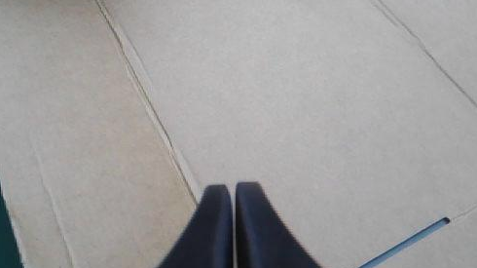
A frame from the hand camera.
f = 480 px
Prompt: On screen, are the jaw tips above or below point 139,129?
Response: below

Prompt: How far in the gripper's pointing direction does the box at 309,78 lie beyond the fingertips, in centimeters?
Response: around 20.7 cm

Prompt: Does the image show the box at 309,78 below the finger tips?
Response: no

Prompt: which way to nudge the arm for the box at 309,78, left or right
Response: right

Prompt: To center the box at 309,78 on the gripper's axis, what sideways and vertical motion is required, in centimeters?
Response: 5.6 cm to the right, then 3.4 cm down

